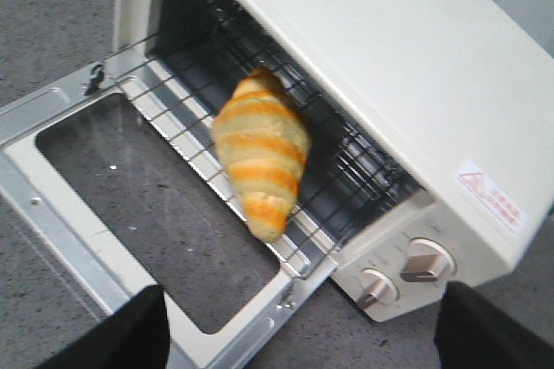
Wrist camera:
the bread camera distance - 0.362 metres
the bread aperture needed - 0.071 metres
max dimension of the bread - 0.115 metres
